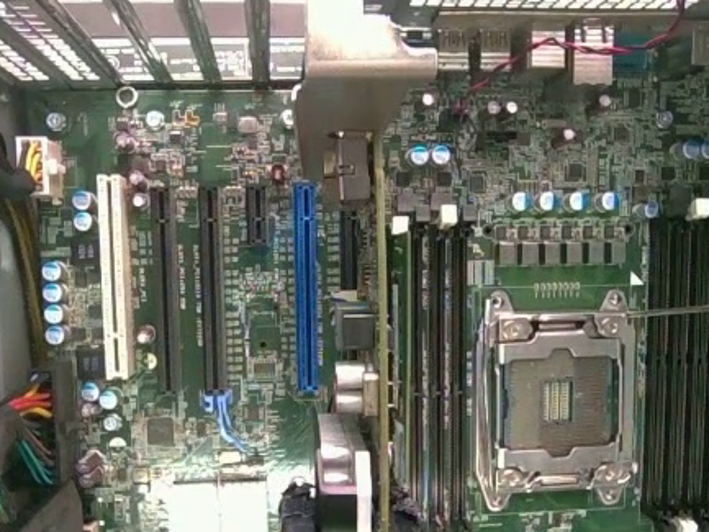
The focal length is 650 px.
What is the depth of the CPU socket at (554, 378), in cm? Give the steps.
Physical size ~ 8.3 cm
Edge pixels: (554, 313), (554, 490)
Size in the image = 490 - 313 = 177 px
Distance = focal length * physical size / size in the image = 650 * 8.3 / 177 = 30.5 cm
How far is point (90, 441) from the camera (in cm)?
28.6
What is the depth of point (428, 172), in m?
0.29
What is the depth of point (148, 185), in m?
0.28
